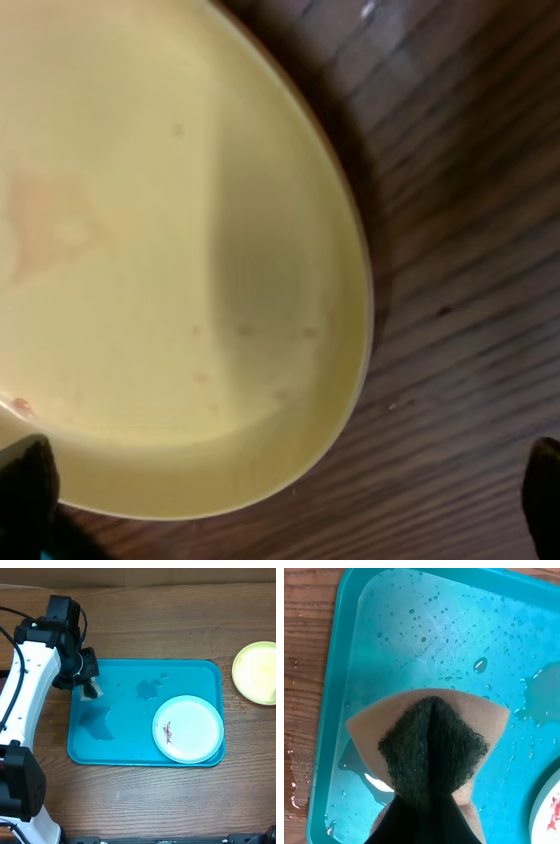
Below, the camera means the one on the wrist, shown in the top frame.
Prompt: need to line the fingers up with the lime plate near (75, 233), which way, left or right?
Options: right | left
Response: left

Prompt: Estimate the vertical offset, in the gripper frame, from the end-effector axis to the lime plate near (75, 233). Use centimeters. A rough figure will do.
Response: up 2 centimetres

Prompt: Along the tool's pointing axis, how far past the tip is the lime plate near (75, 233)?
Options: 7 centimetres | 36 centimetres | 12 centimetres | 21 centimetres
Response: 7 centimetres

